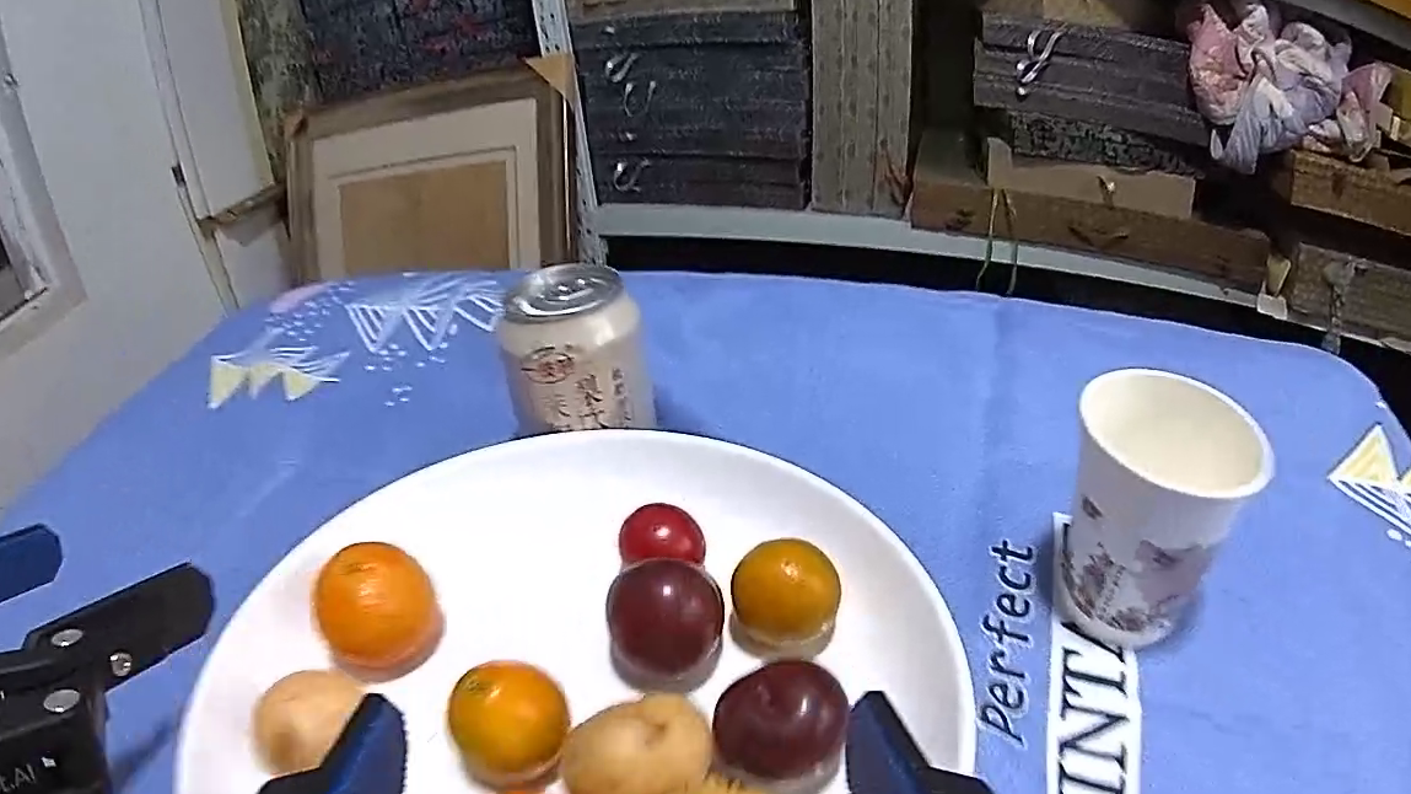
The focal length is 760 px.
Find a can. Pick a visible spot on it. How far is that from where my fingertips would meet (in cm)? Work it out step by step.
Where the fingertips would meet: pixel (634, 719), depth ≈ 12.9 cm
Can: pixel (572, 327), depth ≈ 30.6 cm
Forward = object depth - fingertip depth = 30.6 - 12.9 = 17.7 cm
Right of the fingertips ≈ -2.4 cm
Down from the fingertips ≈ -11.2 cm
Total distance = √(forward² + right² + down²) = √(17.7² + (-2.4)² + (-11.2)²) = 21.1 cm
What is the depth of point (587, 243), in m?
1.30
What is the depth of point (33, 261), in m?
1.01
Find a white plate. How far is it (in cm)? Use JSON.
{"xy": [511, 527], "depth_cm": 31.6}
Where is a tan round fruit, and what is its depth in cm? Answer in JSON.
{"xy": [640, 749], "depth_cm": 19.1}
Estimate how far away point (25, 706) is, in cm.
9.6
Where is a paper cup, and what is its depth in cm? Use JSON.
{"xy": [1173, 455], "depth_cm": 21.8}
